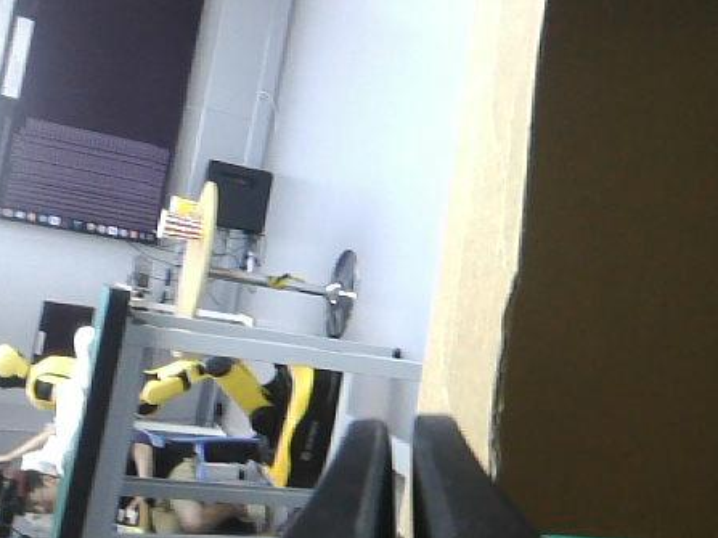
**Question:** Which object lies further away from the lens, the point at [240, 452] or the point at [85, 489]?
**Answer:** the point at [240, 452]

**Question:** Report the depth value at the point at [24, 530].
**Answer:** 2.6 m

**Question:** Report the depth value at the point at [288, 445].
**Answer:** 3.6 m

